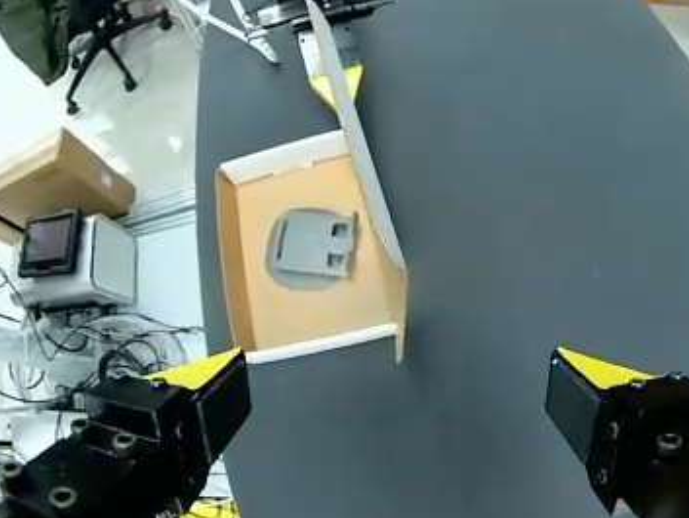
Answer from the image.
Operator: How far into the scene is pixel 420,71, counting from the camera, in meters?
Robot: 0.446
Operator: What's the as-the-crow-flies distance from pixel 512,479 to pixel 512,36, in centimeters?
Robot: 51.1
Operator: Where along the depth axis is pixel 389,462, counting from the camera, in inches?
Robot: 13.2
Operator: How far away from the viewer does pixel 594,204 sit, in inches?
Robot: 14.4
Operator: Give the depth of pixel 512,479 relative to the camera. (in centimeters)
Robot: 30.9
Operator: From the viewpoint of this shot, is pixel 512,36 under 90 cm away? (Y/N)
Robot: Y.
